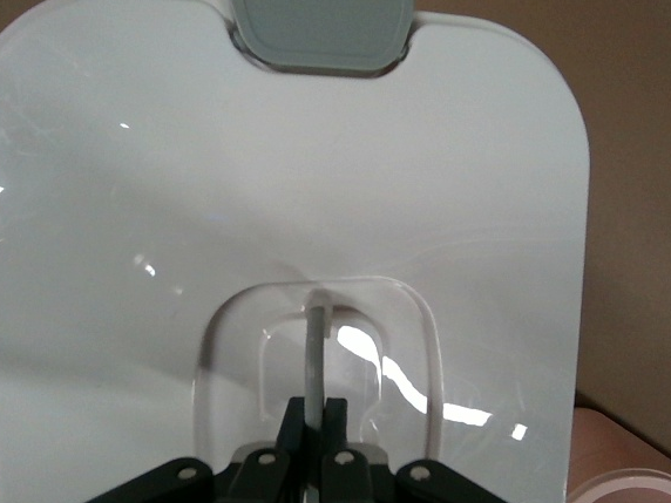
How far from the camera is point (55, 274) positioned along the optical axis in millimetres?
156

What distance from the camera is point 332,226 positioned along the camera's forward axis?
6.43 inches

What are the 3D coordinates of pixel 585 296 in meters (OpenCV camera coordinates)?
(0.264, 0.047, 0.469)

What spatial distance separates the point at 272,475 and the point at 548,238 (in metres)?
0.130

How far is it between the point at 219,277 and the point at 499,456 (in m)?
0.133

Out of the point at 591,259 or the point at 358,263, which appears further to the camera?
the point at 591,259

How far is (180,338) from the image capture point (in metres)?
0.164

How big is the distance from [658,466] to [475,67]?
43.0 centimetres

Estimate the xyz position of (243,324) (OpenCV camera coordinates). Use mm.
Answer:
(-34, 27, 168)

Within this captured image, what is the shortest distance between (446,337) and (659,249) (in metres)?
0.399

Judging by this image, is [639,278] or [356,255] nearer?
[356,255]

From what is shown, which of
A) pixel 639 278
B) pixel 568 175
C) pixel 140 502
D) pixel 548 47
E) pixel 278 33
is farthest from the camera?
pixel 639 278

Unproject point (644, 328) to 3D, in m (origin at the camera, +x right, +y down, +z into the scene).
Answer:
(0.331, 0.083, 0.473)

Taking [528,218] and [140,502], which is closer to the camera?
[140,502]

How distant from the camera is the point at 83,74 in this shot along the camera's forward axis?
0.149 metres

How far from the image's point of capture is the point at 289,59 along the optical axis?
5.92 inches

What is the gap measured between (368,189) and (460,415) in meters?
0.097

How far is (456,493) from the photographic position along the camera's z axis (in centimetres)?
10.0

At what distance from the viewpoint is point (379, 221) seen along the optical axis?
16.5 cm

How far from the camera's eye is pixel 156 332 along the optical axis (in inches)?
6.42

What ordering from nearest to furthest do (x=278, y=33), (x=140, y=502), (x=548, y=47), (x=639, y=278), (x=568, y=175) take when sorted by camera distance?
(x=140, y=502) < (x=278, y=33) < (x=568, y=175) < (x=548, y=47) < (x=639, y=278)

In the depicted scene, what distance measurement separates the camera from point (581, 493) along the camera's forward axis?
1.204ft

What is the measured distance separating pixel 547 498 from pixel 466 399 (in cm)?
6.1
